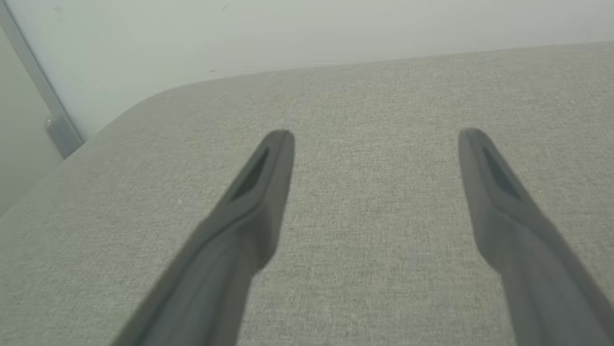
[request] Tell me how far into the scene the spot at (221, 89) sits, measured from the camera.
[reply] 52.8 centimetres
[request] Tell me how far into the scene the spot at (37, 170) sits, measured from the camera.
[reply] 89.8 centimetres
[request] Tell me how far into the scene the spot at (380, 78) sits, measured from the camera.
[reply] 44.3 centimetres
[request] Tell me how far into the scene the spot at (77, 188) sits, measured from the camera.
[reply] 42.1 centimetres
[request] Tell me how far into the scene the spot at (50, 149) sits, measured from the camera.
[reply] 92.6 centimetres
